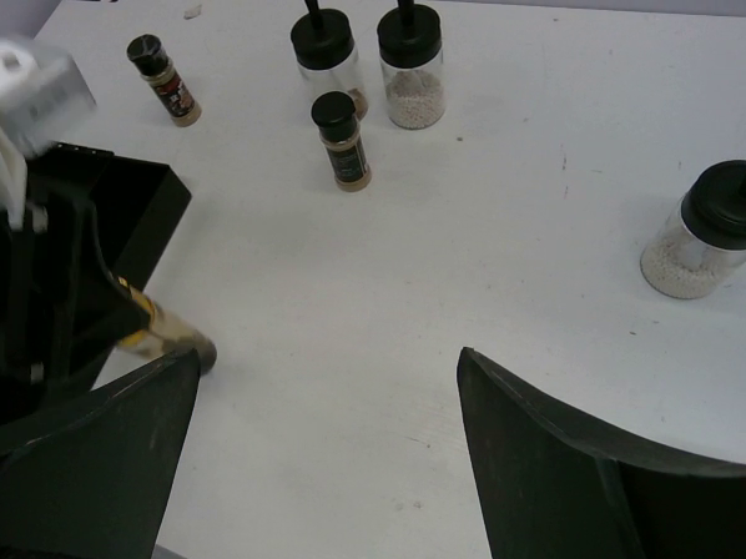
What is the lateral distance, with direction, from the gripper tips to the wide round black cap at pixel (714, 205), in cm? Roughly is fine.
The arm's lateral step to align the jaws with the wide round black cap at pixel (714, 205) is 26 cm to the right.

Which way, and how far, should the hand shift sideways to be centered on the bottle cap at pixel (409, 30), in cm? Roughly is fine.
The lateral move that lines the hand up with the bottle cap at pixel (409, 30) is 6 cm to the right.

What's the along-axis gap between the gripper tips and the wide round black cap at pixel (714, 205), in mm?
To be level with the wide round black cap at pixel (714, 205), the gripper must still advance 189 mm.

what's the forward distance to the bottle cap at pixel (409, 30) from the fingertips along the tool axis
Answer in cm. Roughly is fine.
Counting only the direction the gripper points, the bottle cap at pixel (409, 30) is ahead of the jaw tips by 41 cm.

